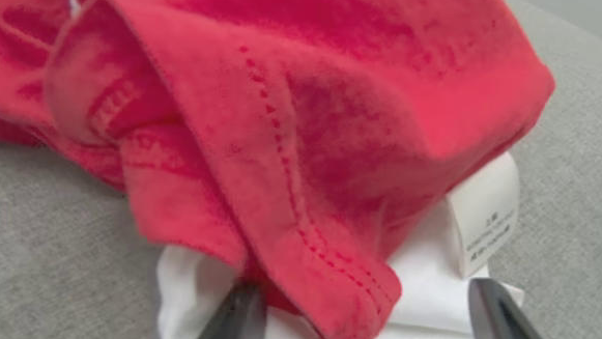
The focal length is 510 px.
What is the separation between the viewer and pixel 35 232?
0.153 meters

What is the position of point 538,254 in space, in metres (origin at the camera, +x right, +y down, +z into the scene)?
(0.086, 0.030, 0.173)

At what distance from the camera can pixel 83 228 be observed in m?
0.158

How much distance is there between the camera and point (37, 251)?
14.8 cm

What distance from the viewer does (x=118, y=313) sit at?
0.447ft

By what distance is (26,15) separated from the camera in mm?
164

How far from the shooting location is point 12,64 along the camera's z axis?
0.163 metres

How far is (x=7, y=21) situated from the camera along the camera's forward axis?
0.532ft

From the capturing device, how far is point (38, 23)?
0.543ft

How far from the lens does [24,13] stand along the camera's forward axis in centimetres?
16.4

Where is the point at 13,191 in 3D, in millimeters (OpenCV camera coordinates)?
(-85, 7, 165)
